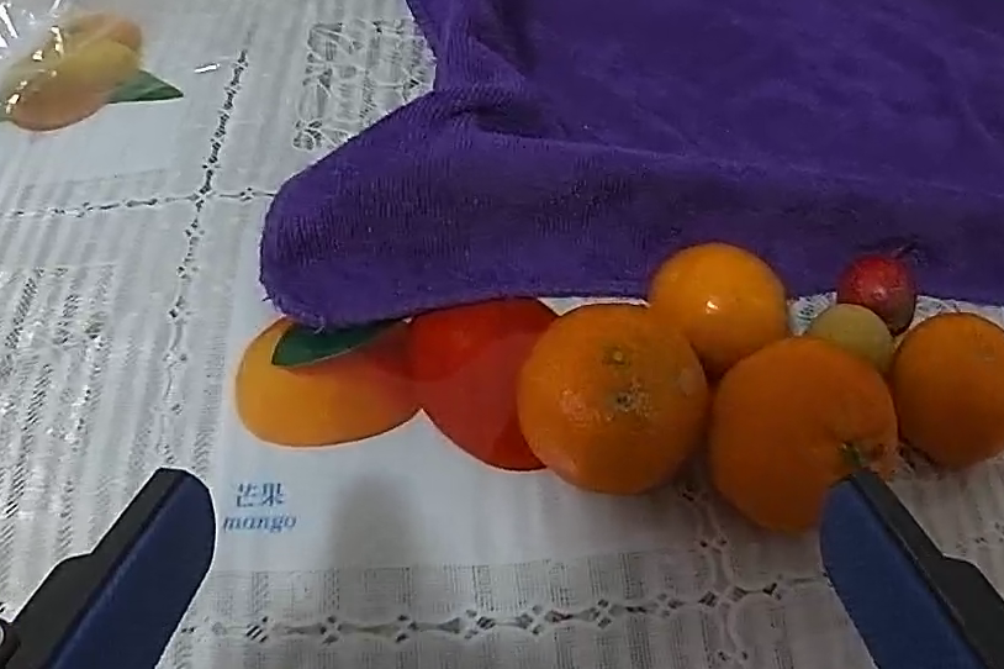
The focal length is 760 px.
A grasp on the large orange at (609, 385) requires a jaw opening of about 4.0cm.
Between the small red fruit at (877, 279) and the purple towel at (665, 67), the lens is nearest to the small red fruit.
